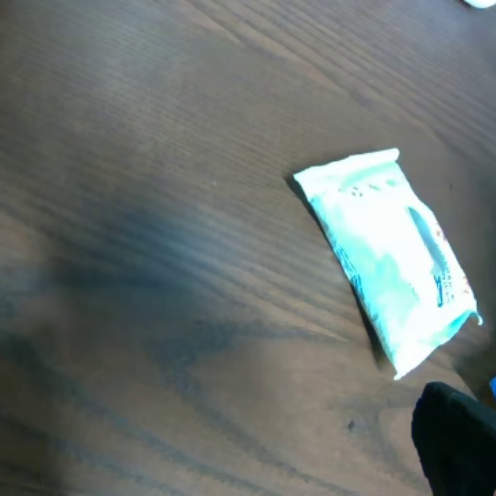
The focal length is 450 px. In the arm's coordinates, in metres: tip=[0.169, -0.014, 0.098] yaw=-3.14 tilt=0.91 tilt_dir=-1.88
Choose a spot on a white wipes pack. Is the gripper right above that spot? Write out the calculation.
White wipes pack: at (382, 229)
Where the gripper would land: (102, 420)
Error right in the image ≈ 0.141 m
Error up in the image ≈ 0.101 m
Image right, in the arm's axes = (cos(yaw), sin(yaw)) = (cos(-3.14), sin(-3.14)) = (-1.000, -0.002)
Image up, in the arm's axes = (-sin(yaw), cos(yaw)) = (0.002, -1.000)
Move = error right × image right + error up × image up = 0.141 × (-1.000, -0.002) + 0.101 × (0.002, -1.000) = (-0.141, -0.101) m
Goal = tip + move = (0.169, -0.014) + (-0.141, -0.101) = (0.028, -0.115) m
Length of the move = √((-0.141)² + (-0.101)²) = 0.173 m
Lined up (within 0.02 m)? 0.173 ≥ 0.02, so no
